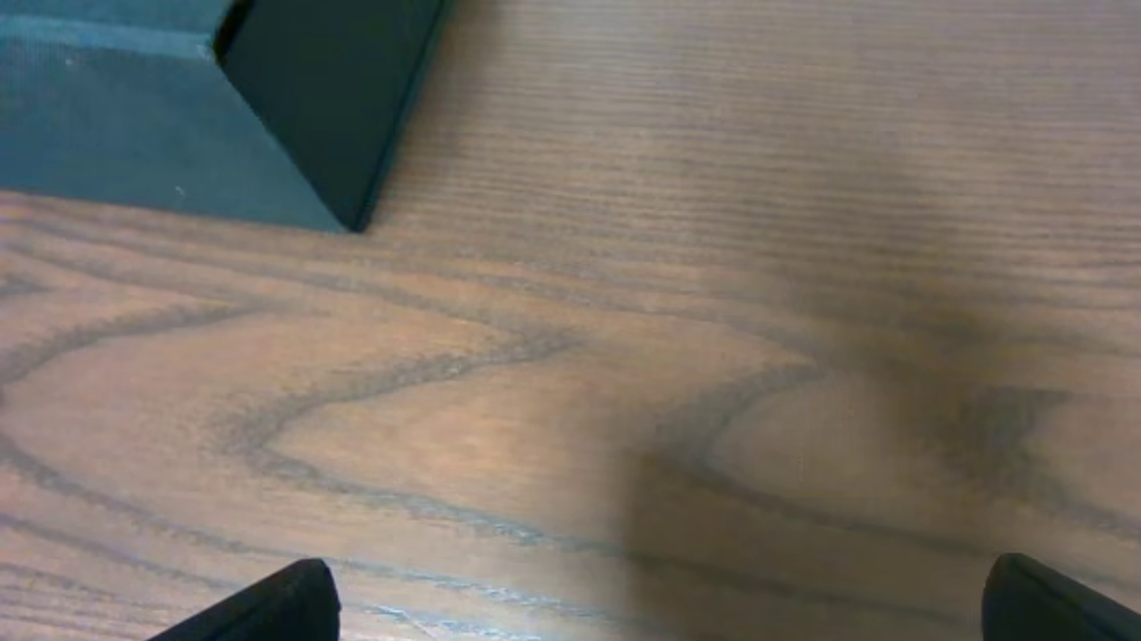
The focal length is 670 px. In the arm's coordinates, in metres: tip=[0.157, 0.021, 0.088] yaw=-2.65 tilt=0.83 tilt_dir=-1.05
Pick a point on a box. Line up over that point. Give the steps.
Box: at (193, 105)
Spot straight below the gripper: (661, 630)
Error right in the image: about -0.125 m
Error up in the image: about 0.128 m
Image right, in the arm's axes = (cos(yaw), sin(yaw)) = (cos(-2.65), sin(-2.65)) = (-0.882, -0.472)
Image up, in the arm's axes = (-sin(yaw), cos(yaw)) = (0.472, -0.882)
Move = error right * image right + error up * image up = -0.125 * (-0.882, -0.472) + 0.128 * (0.472, -0.882) = (0.171, -0.054) m
Goal = tip + move = (0.157, 0.021) + (0.171, -0.054) = (0.328, -0.033) m
Distance to move = sqrt(0.171^2 + (-0.054)^2) = 0.179 m
Lined up before moving (within 0.02 m)? 0.179 >= 0.02, so no
